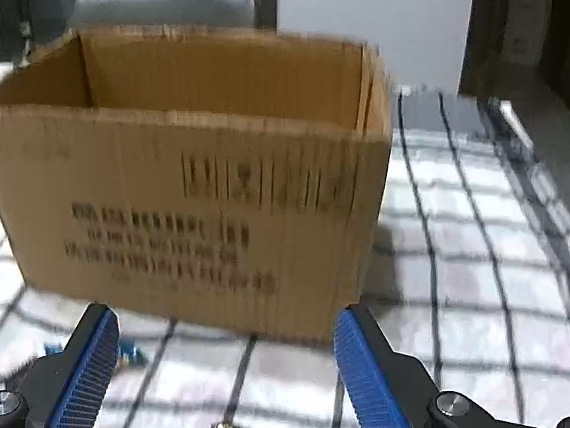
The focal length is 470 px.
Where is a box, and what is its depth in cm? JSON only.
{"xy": [201, 176], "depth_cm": 21.9}
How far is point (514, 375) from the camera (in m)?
0.241
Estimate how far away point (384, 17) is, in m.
1.264
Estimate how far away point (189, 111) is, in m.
0.365
